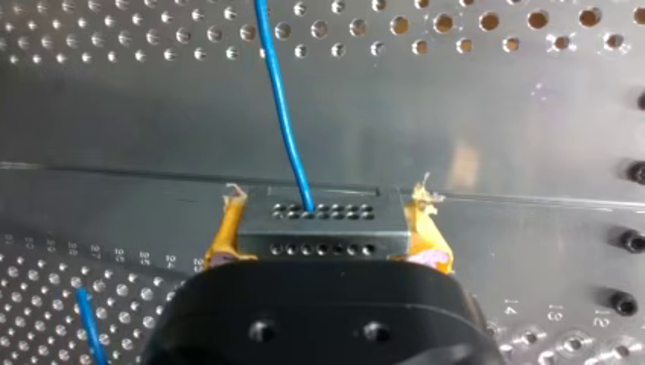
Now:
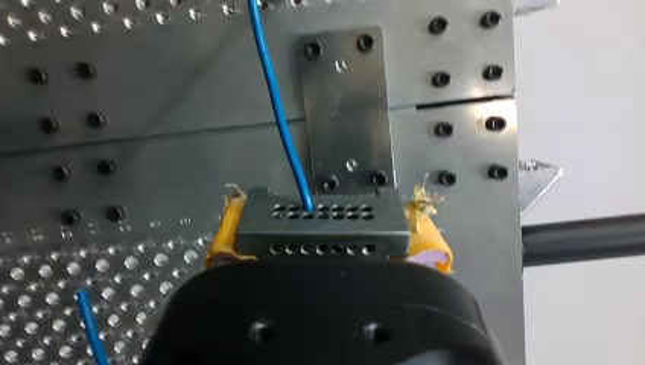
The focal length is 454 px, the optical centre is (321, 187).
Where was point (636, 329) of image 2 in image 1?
out of view
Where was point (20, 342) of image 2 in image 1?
out of view
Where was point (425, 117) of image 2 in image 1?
out of view
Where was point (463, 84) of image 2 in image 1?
out of view
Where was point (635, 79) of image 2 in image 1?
out of view
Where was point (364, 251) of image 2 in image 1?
moved
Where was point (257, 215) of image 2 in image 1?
on the gripper
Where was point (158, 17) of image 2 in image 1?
out of view
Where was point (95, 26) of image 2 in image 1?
out of view
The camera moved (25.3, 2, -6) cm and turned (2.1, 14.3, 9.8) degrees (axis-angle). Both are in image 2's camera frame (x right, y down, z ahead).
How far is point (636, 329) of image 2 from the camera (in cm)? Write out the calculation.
Match in image 1: out of view, so can't triangulate
Depth: about 33.8 cm
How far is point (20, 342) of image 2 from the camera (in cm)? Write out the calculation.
Match in image 1: out of view, so can't triangulate
Depth: about 32.0 cm
